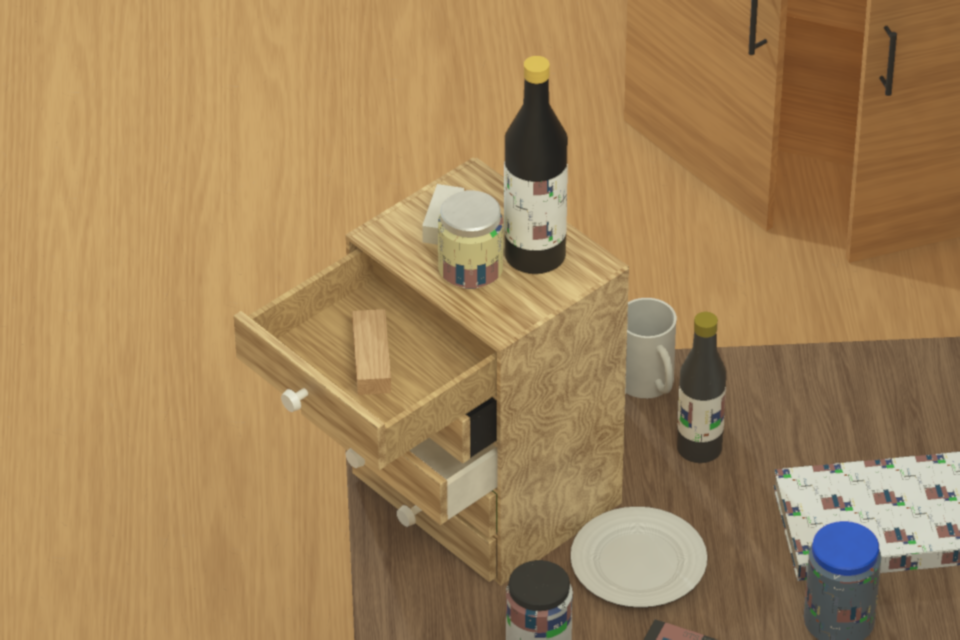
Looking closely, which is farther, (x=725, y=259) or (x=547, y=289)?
(x=725, y=259)

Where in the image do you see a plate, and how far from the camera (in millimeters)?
[638,556], 4856 millimeters

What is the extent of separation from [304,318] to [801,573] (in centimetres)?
71.5

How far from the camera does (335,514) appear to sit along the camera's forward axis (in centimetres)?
586.7

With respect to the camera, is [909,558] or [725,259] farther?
[725,259]

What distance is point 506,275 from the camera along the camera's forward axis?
4638 mm

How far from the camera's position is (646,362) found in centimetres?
502.4

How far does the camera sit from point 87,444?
5979 mm

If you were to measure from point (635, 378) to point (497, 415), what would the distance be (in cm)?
46.7

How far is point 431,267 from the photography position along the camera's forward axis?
464.9 cm

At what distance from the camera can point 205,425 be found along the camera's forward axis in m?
6.009

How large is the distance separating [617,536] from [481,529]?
0.684 ft

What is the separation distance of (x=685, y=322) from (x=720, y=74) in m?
0.414

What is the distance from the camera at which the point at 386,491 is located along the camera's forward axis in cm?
491.3

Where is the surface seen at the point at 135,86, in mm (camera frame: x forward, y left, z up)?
(6612, 599, 406)

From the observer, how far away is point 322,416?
14.934 feet

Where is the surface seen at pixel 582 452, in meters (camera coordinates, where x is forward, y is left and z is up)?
(4.796, -0.129, -0.167)

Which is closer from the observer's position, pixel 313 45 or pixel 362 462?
pixel 362 462

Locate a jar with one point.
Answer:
(470,240)
